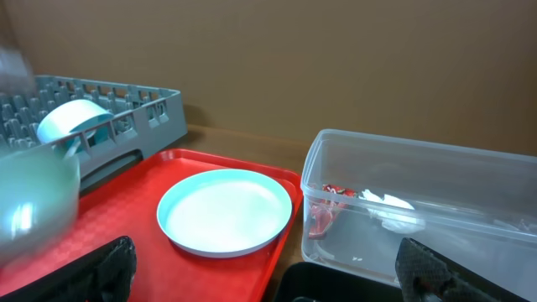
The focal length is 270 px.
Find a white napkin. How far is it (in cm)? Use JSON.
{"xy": [404, 225], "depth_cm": 25.6}
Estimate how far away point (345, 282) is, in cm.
25.6
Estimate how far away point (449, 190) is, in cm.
40.1
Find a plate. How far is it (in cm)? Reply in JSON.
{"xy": [224, 210], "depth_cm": 39.6}
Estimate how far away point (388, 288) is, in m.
0.24
